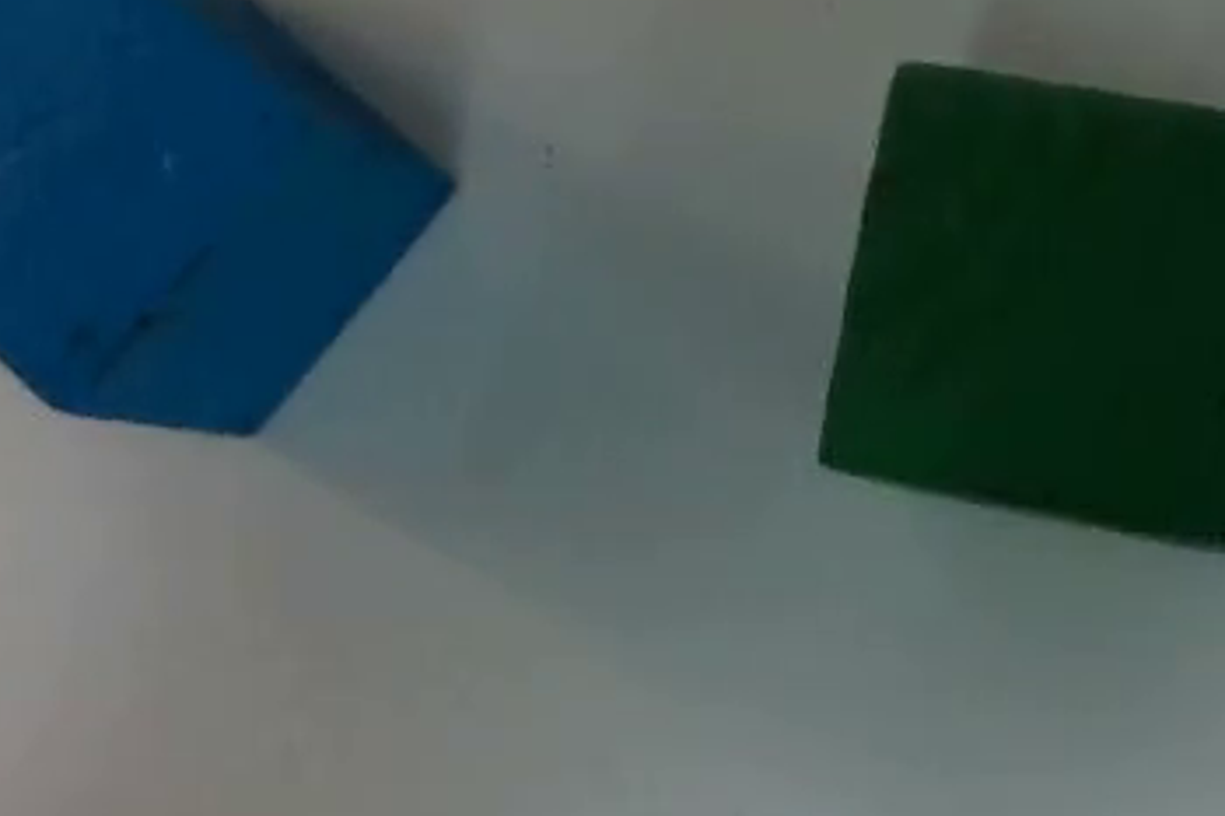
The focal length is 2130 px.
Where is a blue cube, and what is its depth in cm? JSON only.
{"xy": [145, 197], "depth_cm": 27.0}
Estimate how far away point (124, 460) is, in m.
0.32
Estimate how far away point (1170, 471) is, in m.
0.24
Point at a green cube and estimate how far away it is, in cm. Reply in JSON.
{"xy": [1079, 257], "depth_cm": 24.4}
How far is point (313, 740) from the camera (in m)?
0.31
